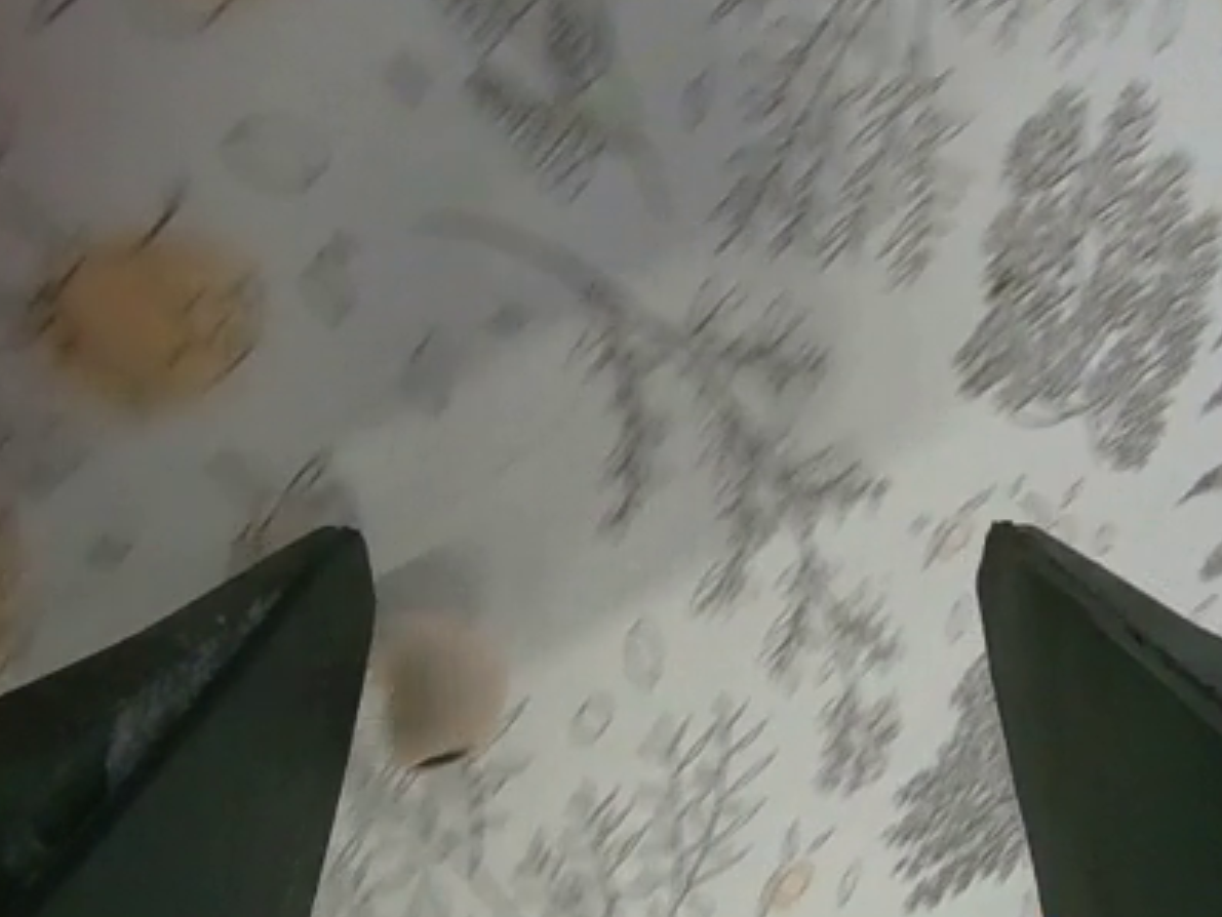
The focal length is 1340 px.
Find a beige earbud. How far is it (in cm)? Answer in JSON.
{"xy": [441, 672], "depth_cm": 16.5}
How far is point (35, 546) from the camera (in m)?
0.131
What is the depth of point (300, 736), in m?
0.124
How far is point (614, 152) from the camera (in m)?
0.152
